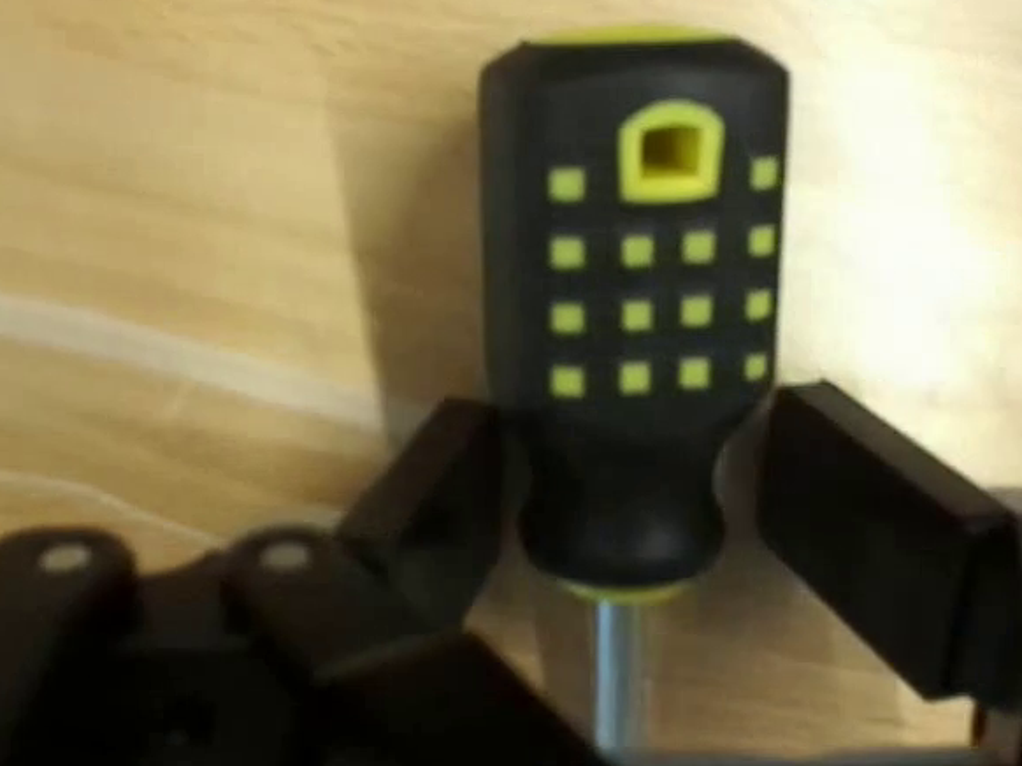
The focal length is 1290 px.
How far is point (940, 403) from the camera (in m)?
0.17
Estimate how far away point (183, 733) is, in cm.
11.7
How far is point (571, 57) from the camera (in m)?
0.14
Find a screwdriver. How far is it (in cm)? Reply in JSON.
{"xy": [634, 113], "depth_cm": 13.7}
